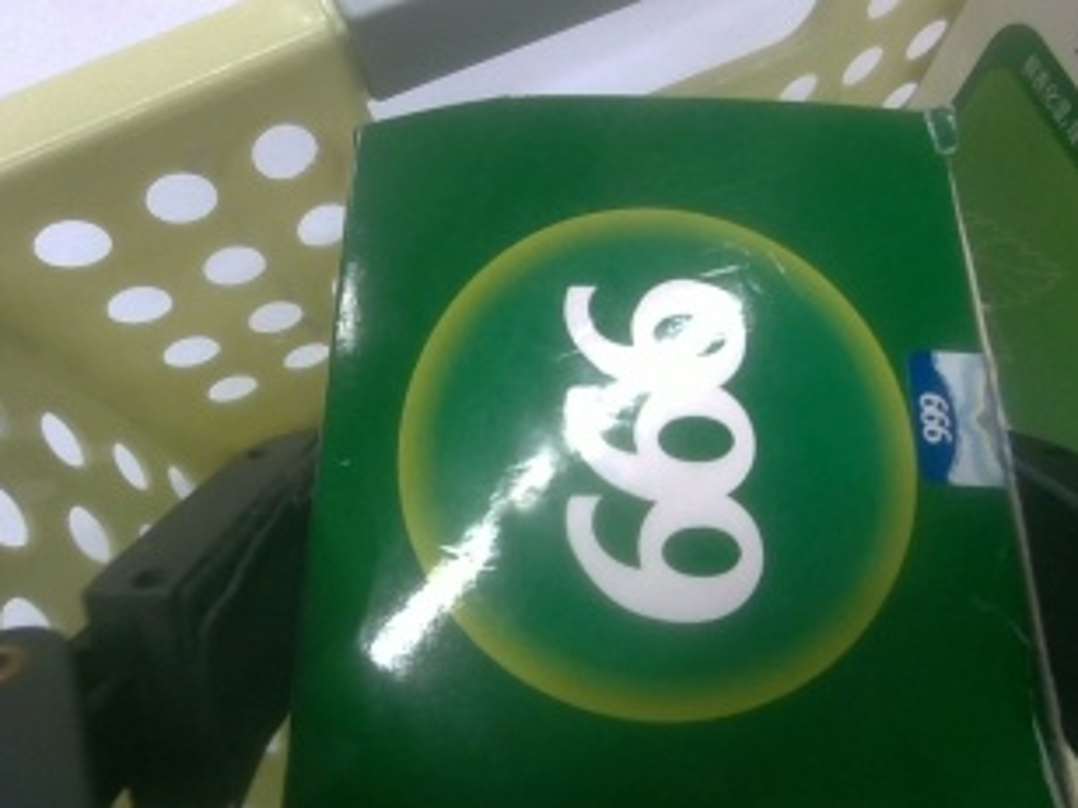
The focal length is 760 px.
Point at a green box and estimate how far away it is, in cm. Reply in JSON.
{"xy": [670, 631], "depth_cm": 6.6}
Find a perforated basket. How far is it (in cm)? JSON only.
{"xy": [82, 246], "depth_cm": 10.1}
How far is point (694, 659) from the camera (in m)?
0.07
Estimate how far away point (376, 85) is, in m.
0.10
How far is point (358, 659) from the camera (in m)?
0.07
